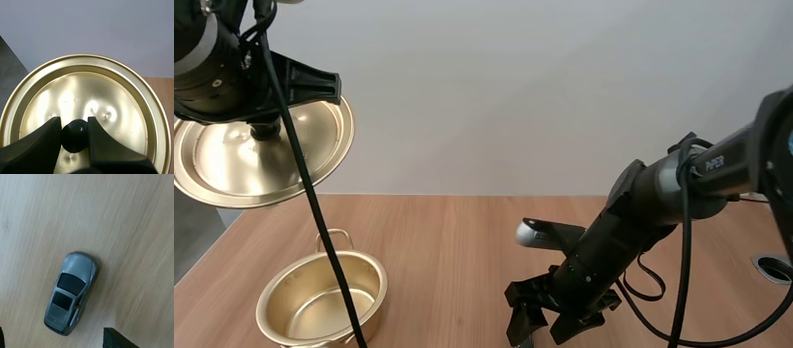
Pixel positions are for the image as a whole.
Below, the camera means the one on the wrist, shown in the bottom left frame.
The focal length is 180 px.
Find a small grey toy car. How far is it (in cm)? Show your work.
Location: (71, 292)
Edges: (55, 331), (85, 253)
Apparent size = sqrt((85 - 55)^2 + (331 - 253)^2) = 84 px
Real size: about 6.6 cm
Depth = focal length * real size / apparent size = 180 * 6.6 / 84 = 14.1 cm
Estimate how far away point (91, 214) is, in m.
0.14
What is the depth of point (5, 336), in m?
0.19
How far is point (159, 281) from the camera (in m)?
0.12
